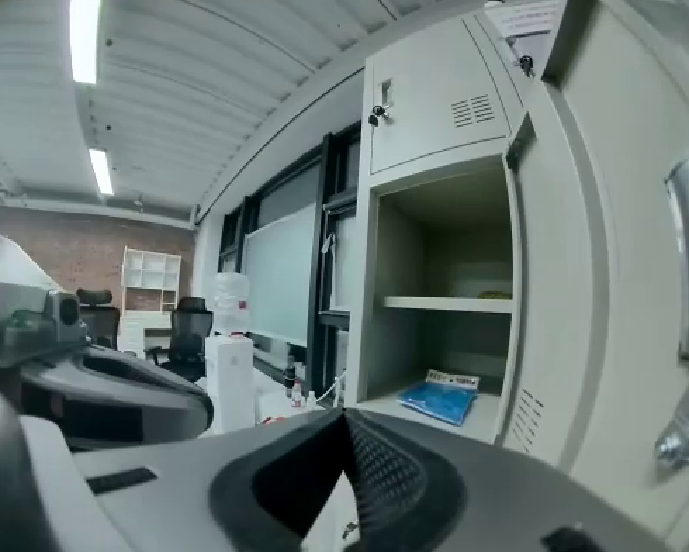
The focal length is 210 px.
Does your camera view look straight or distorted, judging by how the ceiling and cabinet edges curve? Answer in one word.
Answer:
Distorted
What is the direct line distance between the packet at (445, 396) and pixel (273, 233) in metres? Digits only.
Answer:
2.33
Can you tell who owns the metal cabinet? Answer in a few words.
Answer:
No, the photo can't show that.
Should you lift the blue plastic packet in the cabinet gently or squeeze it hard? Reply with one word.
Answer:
Gently
